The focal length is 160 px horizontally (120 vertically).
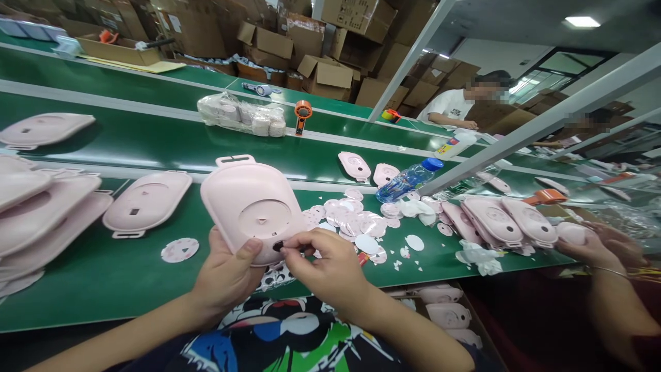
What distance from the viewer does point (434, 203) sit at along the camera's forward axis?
54.1cm

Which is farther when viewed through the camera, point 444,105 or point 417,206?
point 444,105

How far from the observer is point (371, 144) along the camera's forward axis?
2.461ft

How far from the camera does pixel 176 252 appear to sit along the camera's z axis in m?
0.289

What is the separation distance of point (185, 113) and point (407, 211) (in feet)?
2.927

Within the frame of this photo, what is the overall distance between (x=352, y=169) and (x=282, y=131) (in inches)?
12.43

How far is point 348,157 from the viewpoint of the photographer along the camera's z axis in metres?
0.590

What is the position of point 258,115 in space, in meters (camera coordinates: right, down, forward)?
(-0.242, -0.318, 0.545)

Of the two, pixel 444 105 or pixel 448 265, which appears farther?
pixel 444 105

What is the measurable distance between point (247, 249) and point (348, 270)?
110 mm

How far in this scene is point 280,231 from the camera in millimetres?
204

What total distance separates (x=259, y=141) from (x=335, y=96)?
55.73 inches

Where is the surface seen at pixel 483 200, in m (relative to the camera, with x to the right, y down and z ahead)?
(0.477, 0.057, 0.502)

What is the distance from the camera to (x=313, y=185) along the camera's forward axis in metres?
0.476

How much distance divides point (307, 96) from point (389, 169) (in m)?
0.847

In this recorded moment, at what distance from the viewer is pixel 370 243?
1.269 feet

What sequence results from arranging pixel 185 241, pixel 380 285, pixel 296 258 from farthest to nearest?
pixel 380 285
pixel 185 241
pixel 296 258

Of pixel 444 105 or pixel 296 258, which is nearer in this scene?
pixel 296 258

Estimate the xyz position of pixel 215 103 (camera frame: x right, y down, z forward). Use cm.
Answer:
(-36.1, -34.3, 50.8)

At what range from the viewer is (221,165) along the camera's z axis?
181 mm

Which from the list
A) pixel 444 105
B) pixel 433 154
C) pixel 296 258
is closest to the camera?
pixel 296 258

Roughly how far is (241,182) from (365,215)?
33.8cm

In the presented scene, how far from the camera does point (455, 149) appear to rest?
803 millimetres
